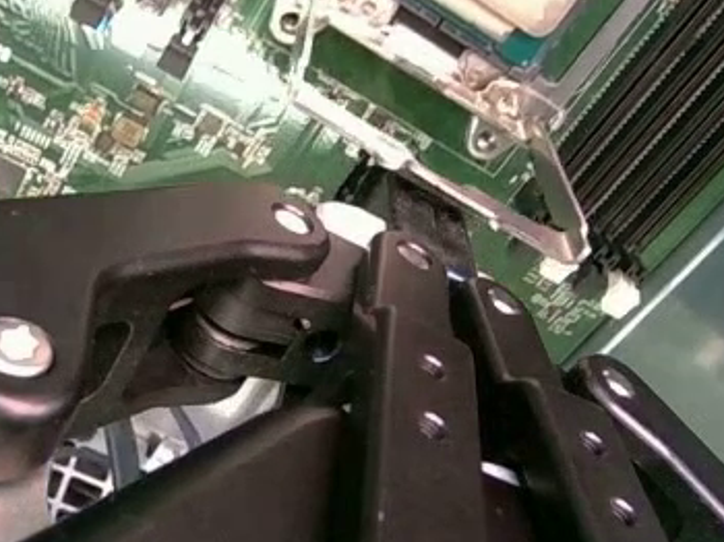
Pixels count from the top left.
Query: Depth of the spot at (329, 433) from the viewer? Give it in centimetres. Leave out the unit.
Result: 9.0
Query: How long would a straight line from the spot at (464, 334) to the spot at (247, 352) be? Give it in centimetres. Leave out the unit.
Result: 3.4
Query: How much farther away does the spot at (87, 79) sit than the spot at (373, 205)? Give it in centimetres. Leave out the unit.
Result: 3.8
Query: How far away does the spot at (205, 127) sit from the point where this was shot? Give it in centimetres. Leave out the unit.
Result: 20.3
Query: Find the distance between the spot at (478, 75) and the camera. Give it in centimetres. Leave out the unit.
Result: 19.4
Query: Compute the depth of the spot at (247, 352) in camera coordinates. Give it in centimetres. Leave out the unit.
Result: 11.8
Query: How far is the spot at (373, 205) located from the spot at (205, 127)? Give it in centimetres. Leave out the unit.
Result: 6.5
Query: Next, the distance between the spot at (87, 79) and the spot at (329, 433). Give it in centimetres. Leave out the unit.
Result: 14.0
